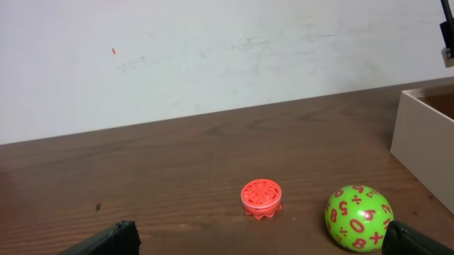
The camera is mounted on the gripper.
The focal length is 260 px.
In gripper-forward terms, how far away is the orange disc from the tips? Tell me briefly. Answer: Approx. 7.5 inches.
what sideways move puts the gripper in line with the orange disc? Tell me briefly. Answer: 0.2 inches right to line up with the orange disc.
find the forward offset of the ball from the fingertips along the gripper's axis
Tell me briefly. Answer: About 4.4 inches.
Sideways, where's the ball compared to the fingertips? Answer in a sentence. Answer: I'd say 3.7 inches right.
